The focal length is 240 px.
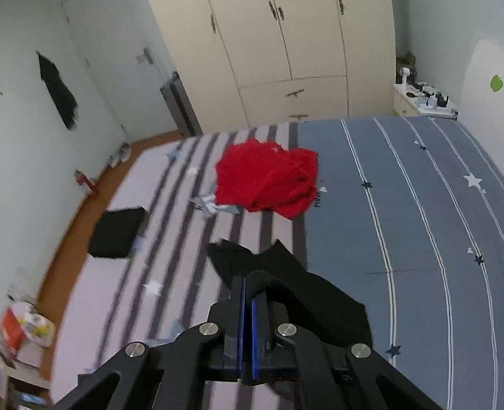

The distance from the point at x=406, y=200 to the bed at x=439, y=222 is 14.0 cm.
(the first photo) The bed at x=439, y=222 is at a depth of 57.9 cm.
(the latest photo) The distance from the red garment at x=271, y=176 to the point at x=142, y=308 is 59.7 cm.
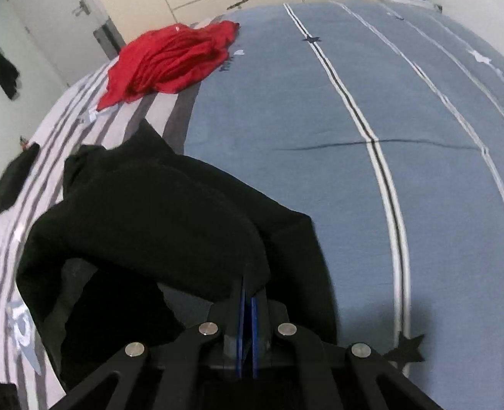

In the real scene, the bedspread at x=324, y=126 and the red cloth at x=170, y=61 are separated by 34.5 cm, point to point.
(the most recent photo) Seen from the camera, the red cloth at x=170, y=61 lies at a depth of 39.6 cm.
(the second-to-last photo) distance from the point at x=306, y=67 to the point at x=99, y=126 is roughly 221.4 cm
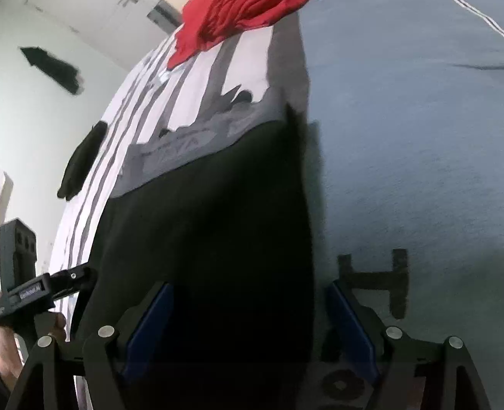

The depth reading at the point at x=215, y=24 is 32.2 cm.
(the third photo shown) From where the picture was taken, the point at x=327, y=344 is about 9.1 cm away.
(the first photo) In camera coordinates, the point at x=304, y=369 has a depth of 5.9 cm.
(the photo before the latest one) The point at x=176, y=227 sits 14.9 cm from the camera.
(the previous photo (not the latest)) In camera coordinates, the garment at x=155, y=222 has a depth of 15.0 cm.
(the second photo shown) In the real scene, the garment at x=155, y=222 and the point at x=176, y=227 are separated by 1.6 cm, point to point.
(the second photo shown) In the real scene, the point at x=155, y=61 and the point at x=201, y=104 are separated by 18.2 cm, point to point.
